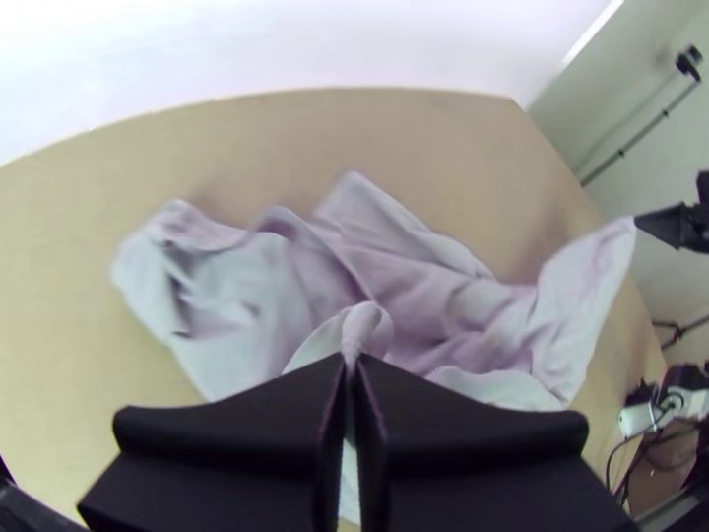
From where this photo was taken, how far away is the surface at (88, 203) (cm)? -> 25.7 centimeters.
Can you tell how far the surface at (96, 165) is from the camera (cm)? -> Somewhere near 27.5 centimeters.
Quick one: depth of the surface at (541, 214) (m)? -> Somewhere near 0.503 meters.
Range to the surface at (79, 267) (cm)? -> 23.1 centimeters, roughly.
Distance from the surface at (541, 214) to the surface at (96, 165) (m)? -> My estimate is 0.630 meters.
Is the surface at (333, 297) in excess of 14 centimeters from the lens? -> Yes
